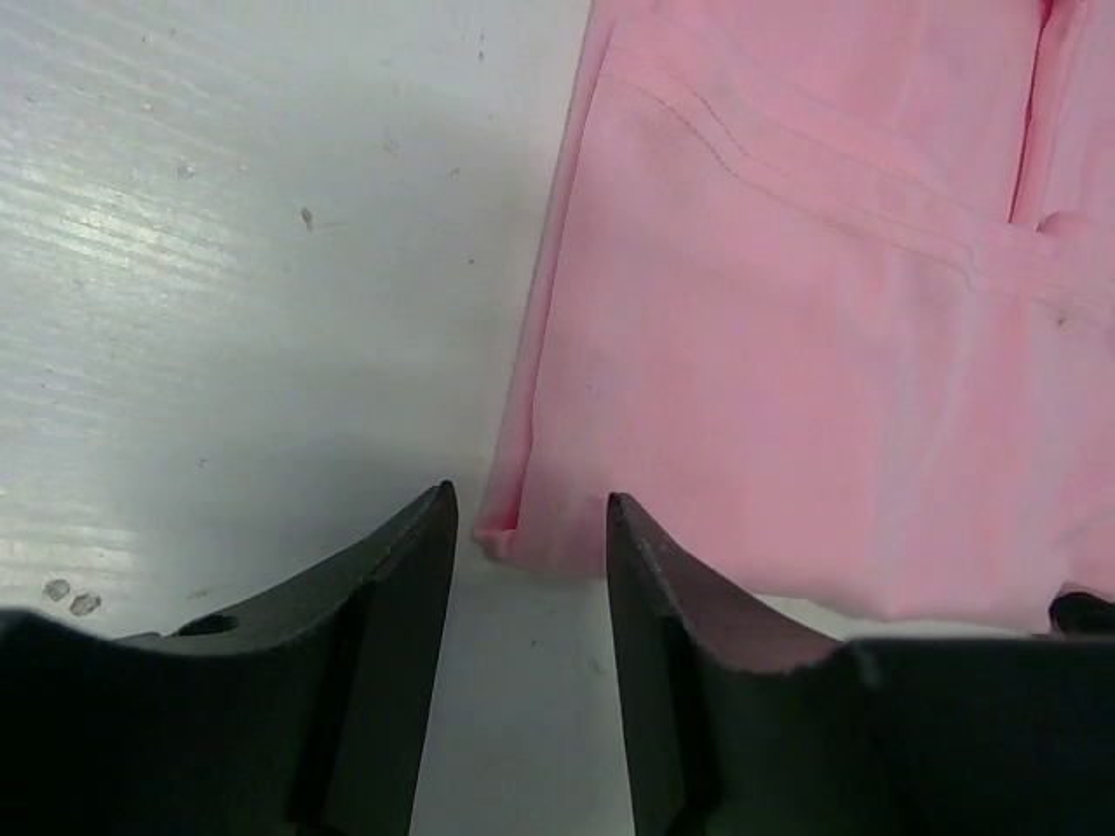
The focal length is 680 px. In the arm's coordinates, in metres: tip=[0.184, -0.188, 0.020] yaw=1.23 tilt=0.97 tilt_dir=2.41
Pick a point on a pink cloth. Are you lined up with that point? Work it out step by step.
Pink cloth: pixel (819, 330)
Spot straight below the gripper: (503, 496)
Error right in the picture: about 0.100 m
Error up in the picture: about 0.045 m
Picture right, in the arm's axes = (cos(yaw), sin(yaw)) = (cos(1.23), sin(1.23)) = (0.334, 0.942)
Picture up, in the arm's axes = (-sin(yaw), cos(yaw)) = (-0.942, 0.334)
Move = error right * picture right + error up * picture up = 0.100 * (0.334, 0.942) + 0.045 * (-0.942, 0.334) = (-0.009, 0.109) m
Goal = tip + move = (0.184, -0.188) + (-0.009, 0.109) = (0.175, -0.079) m
Distance to move = sqrt((-0.009)^2 + 0.109^2) = 0.109 m
Lined up (within 0.02 m)? 0.109 >= 0.02, so no
